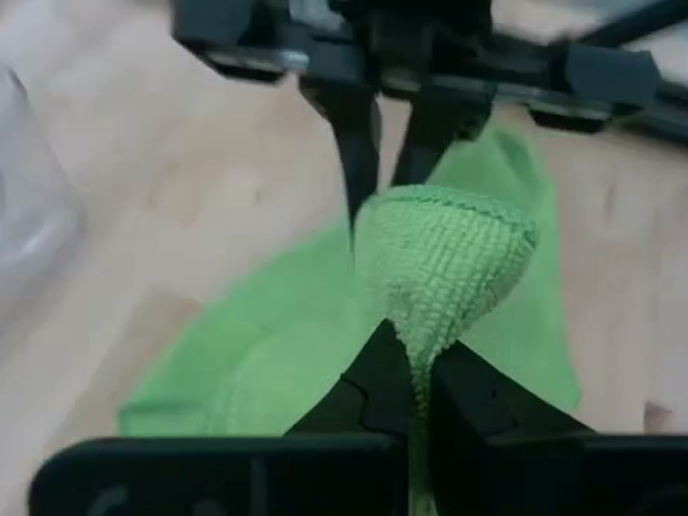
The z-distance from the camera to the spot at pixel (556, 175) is 38.5 centimetres.
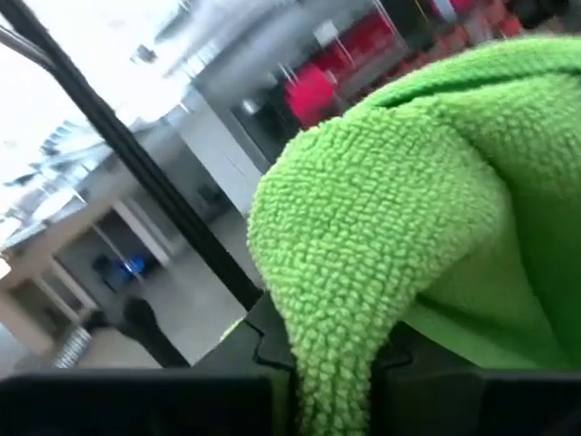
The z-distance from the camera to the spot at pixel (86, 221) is 486.1 centimetres.
